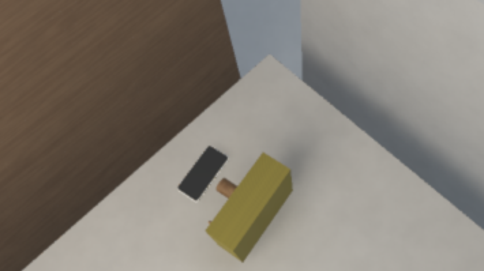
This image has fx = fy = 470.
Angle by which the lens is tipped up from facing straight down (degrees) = 25
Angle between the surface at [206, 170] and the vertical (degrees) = 90
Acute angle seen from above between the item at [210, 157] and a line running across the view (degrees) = 55
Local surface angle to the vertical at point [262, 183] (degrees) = 90
